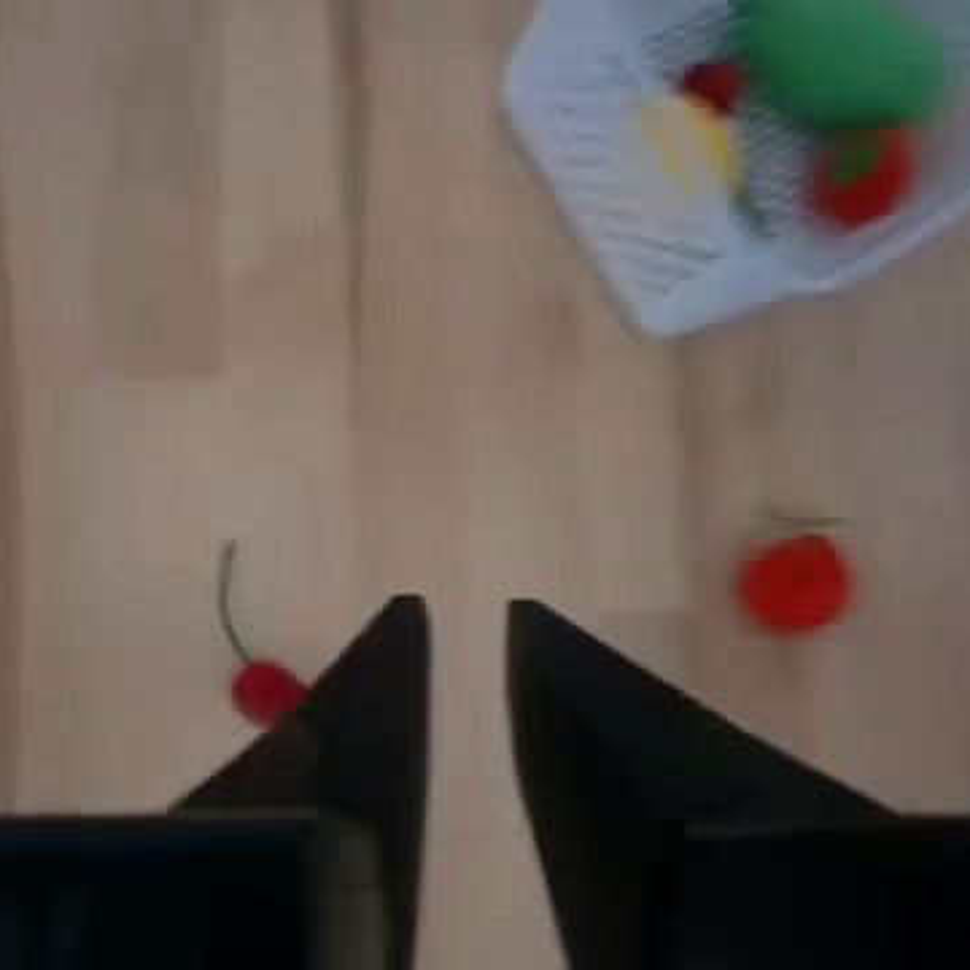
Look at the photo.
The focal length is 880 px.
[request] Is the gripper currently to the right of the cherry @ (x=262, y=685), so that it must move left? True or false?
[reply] true
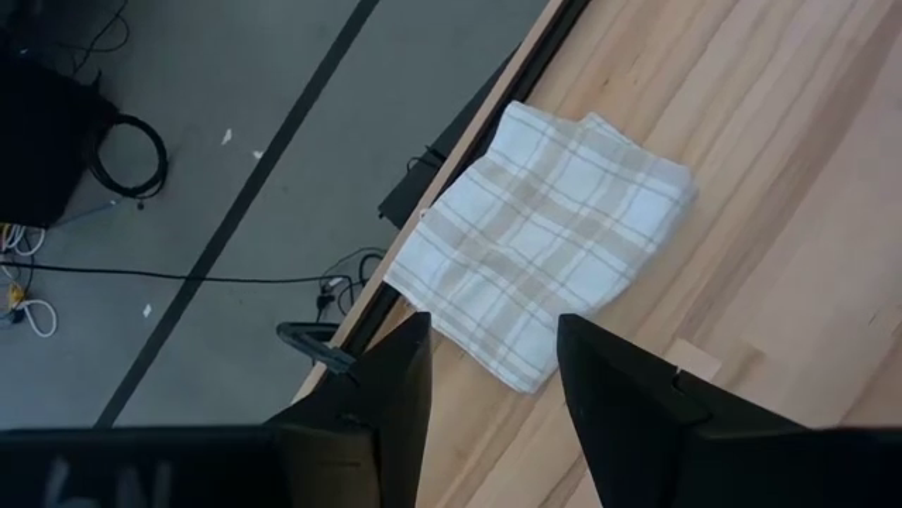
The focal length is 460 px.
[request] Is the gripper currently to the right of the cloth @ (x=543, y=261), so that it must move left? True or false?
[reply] false
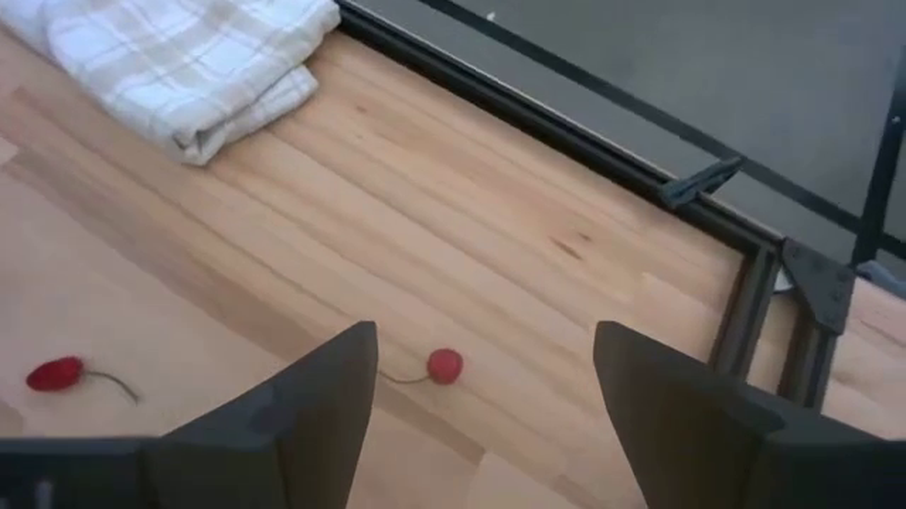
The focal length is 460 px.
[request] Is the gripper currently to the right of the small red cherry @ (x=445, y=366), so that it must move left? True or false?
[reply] true
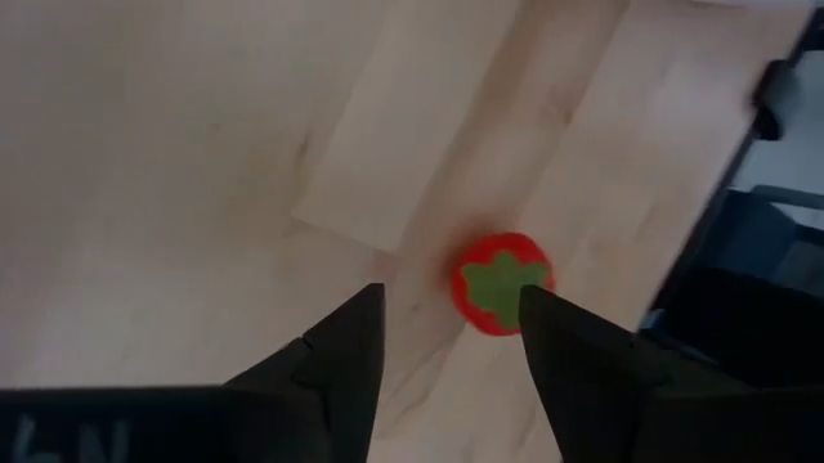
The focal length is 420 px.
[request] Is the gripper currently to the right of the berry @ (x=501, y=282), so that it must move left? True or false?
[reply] false
